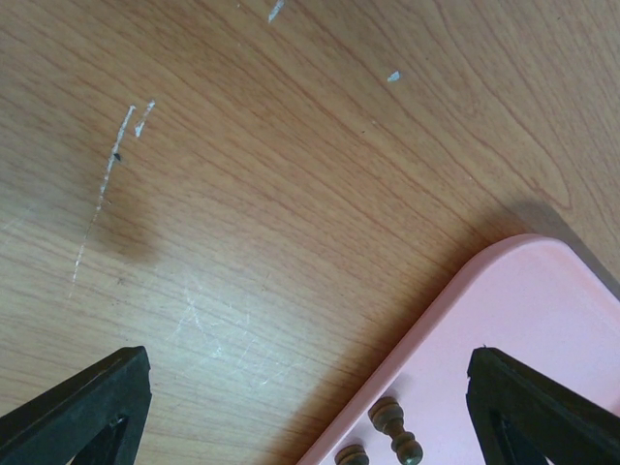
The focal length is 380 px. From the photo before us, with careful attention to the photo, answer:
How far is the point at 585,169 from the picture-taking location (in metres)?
0.16

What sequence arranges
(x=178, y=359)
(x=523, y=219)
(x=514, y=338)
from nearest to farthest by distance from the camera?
1. (x=178, y=359)
2. (x=523, y=219)
3. (x=514, y=338)

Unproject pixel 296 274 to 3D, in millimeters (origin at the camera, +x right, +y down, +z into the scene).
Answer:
(-3, 14, 135)

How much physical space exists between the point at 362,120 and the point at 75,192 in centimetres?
8.5

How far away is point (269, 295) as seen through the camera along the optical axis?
0.14m

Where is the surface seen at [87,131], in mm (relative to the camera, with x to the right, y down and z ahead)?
(-56, -26, 96)

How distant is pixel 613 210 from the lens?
17.6 cm

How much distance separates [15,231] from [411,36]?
0.12 meters

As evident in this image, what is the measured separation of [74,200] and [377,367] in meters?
0.14

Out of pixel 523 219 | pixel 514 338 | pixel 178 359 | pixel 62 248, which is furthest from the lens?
pixel 514 338

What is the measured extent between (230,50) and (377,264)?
8.9cm

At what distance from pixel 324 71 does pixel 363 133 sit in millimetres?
23

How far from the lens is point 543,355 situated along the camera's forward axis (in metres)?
0.20

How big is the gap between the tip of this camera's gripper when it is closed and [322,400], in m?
0.08

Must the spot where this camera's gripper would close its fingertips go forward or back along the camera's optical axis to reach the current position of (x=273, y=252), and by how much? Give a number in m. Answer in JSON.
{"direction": "forward", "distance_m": 0.033}

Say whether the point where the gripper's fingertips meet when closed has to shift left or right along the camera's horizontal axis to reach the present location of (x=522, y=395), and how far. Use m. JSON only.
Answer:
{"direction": "right", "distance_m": 0.040}

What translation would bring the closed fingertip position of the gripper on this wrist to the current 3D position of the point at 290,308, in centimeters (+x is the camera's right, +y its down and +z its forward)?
(-0.7, -0.7, 4.5)

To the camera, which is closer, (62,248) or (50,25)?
(50,25)

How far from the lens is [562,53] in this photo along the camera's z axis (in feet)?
0.43

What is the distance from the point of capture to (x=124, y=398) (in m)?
0.08

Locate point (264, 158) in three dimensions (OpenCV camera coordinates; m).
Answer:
(-0.012, -0.023, 0.114)

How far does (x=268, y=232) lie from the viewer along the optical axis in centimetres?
12.5

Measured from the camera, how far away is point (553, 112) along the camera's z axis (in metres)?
0.14

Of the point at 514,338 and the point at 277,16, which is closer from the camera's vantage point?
the point at 277,16

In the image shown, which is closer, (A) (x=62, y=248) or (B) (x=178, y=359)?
(A) (x=62, y=248)

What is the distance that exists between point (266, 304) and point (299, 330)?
19 millimetres

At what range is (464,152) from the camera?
136mm
